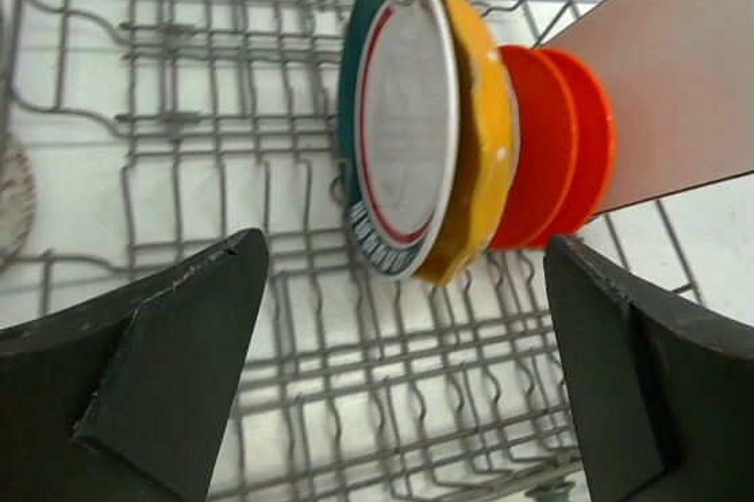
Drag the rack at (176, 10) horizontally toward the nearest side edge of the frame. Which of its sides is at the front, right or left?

left

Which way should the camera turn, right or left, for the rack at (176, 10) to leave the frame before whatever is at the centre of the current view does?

right

